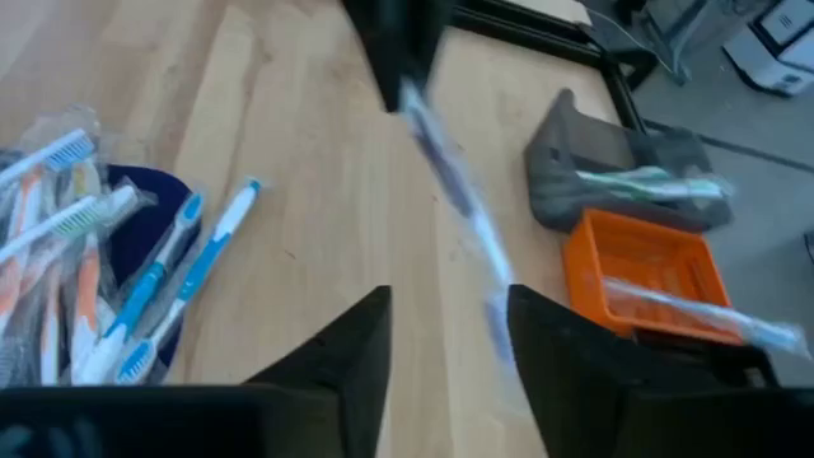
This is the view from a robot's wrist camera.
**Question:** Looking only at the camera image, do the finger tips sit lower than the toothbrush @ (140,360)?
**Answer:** No

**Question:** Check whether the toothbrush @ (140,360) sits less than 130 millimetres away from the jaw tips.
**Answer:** No

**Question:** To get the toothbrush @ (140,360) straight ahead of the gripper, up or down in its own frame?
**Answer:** Down

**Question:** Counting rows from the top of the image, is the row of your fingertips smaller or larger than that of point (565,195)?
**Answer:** Larger

